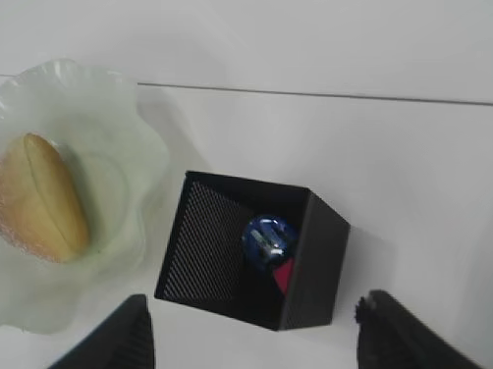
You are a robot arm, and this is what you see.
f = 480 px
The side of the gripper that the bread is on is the left.
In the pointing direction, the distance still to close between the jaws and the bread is 244 millimetres.
